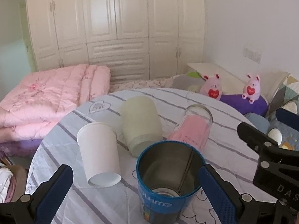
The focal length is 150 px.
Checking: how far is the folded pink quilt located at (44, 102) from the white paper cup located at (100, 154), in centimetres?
77.7 centimetres

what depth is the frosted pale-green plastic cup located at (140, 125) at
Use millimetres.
260 millimetres

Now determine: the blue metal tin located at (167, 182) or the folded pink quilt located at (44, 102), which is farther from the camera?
The folded pink quilt

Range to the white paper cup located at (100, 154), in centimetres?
21.8 centimetres

